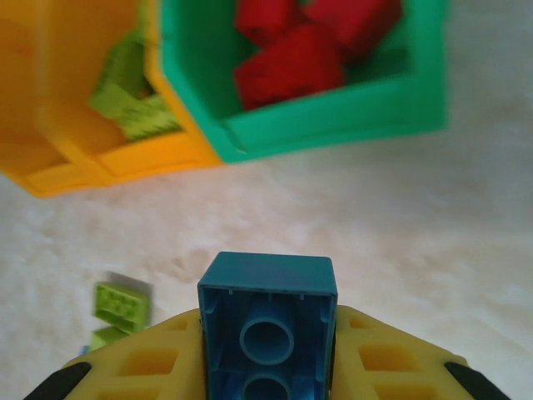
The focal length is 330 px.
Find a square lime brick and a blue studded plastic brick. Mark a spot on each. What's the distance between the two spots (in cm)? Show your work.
Square lime brick: pixel (122, 307), depth: about 28.0 cm
Blue studded plastic brick: pixel (269, 304), depth: about 7.8 cm
Difference in the image plane: about 14.1 cm
Depth difference = 28.0 - 7.8 = 20.2 cm
Distance = sqrt(difference in the image plane^2 + depth difference^2) = sqrt(14.1^2 + 20.2^2) = 24.6 cm
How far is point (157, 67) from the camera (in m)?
0.163
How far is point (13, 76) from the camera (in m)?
0.292
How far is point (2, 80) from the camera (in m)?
0.285
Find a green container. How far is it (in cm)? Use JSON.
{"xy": [393, 96], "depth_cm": 14.4}
